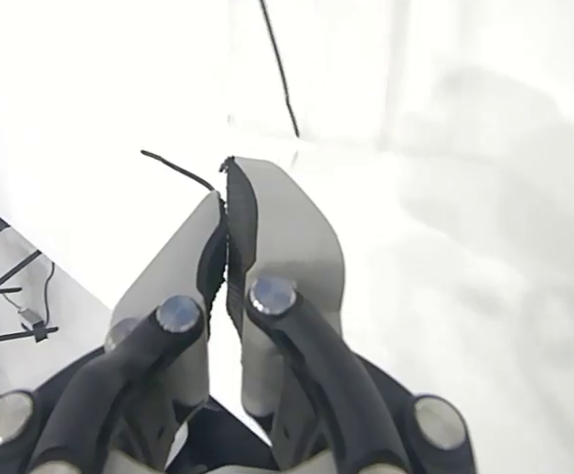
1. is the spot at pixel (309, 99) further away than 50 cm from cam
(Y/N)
N
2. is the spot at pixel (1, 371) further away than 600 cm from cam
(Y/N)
N
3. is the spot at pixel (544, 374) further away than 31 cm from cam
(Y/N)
N
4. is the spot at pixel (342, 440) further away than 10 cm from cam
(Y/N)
N
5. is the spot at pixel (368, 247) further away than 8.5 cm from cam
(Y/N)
Y
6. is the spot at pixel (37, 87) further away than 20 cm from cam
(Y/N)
Y
